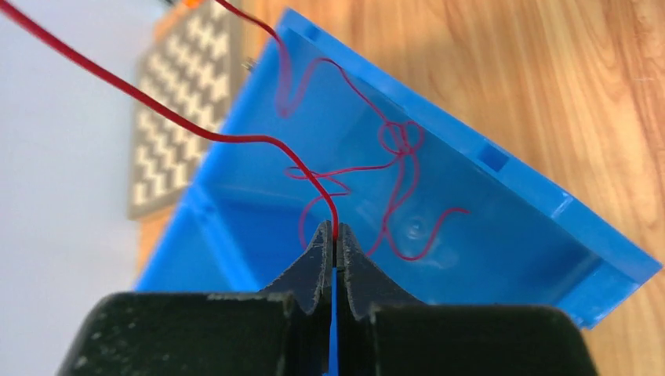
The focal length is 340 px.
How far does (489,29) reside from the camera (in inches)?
9.96

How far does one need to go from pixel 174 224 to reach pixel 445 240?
213mm

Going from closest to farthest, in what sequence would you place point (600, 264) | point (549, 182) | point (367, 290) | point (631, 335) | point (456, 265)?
point (367, 290) < point (549, 182) < point (600, 264) < point (631, 335) < point (456, 265)

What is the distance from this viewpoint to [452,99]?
0.263 meters

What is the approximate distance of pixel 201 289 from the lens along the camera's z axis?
338 millimetres

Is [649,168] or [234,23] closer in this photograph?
[649,168]

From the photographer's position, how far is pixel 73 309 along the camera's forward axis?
18.60 inches

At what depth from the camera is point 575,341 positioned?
32mm

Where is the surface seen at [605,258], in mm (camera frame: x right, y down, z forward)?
(105, 26, 132)

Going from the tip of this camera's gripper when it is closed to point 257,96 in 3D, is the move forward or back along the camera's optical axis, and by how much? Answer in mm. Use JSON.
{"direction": "forward", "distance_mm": 85}

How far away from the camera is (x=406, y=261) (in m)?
0.265

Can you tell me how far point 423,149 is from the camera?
10.58 inches

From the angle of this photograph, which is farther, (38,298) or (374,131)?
(38,298)

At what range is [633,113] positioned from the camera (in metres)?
0.195

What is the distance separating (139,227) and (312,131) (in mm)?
424

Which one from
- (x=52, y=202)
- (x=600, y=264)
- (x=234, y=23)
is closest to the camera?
(x=600, y=264)

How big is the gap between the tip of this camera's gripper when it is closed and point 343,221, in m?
0.157

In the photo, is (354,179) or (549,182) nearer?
(549,182)

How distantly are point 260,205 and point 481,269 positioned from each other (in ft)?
0.589

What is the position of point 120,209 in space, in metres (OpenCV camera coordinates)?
(-0.352, 0.029, 0.542)

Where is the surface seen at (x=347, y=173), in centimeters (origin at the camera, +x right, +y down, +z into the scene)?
(0.8, -1.6, 30.8)

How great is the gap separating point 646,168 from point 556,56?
8.9cm

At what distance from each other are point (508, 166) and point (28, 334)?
58.7cm

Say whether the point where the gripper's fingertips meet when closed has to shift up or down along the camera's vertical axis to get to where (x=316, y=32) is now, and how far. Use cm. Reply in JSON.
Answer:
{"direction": "up", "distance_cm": 11.3}

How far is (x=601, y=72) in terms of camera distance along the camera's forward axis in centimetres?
20.7

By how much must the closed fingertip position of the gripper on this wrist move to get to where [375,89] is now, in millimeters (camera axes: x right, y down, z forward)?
(20, -70, 26)

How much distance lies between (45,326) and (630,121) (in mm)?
652
